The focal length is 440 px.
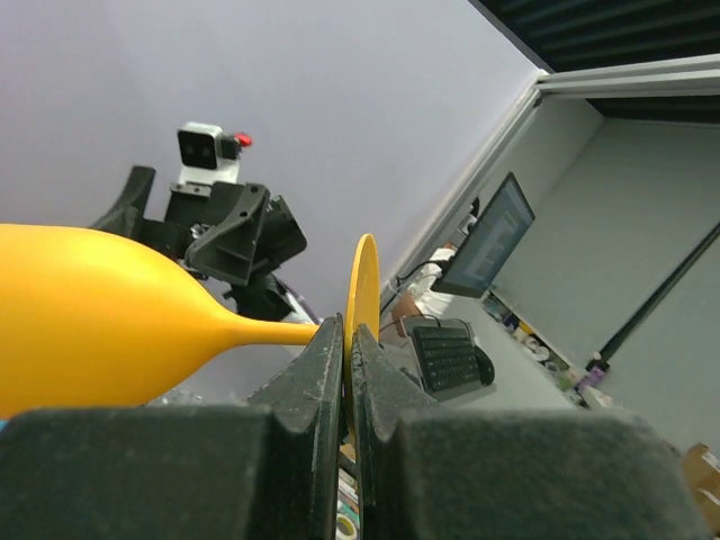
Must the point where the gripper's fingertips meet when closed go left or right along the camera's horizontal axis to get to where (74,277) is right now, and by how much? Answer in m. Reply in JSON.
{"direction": "left", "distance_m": 0.094}

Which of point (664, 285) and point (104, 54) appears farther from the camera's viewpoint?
point (664, 285)

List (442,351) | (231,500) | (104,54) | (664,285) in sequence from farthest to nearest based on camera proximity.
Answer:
(664,285) → (442,351) → (104,54) → (231,500)

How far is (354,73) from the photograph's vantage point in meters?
0.75

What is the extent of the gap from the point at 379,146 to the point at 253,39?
0.895 ft

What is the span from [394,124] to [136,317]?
715 mm

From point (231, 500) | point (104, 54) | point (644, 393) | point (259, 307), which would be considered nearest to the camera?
point (231, 500)

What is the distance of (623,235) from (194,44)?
3102mm

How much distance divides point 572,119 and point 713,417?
241.5 centimetres

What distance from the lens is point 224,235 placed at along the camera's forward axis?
389mm

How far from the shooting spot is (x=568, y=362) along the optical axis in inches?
113.99

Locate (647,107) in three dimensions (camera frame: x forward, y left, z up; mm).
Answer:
(3110, -2111, 1183)

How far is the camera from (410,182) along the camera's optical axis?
84.0cm

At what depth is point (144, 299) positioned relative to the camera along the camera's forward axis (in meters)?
0.16

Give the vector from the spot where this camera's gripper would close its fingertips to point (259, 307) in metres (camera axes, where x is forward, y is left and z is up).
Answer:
(0.381, 0.109, -0.023)

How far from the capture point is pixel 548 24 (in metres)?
3.04

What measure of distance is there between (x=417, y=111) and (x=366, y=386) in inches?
30.61

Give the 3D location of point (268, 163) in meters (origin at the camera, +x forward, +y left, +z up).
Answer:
(0.782, 0.148, 0.194)

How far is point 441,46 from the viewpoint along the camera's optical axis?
755 millimetres

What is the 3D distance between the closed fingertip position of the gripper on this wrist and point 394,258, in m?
0.75

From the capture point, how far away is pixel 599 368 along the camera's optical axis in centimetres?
269.3

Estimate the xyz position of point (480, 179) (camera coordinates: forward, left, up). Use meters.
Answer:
(0.835, -0.245, 0.177)

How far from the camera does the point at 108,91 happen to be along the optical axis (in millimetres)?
704

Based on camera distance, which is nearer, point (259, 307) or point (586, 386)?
point (259, 307)

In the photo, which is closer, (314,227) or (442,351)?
(314,227)

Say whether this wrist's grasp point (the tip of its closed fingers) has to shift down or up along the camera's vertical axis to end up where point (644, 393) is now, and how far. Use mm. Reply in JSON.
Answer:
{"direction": "down", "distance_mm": 654}

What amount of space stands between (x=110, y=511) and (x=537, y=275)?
3745 mm
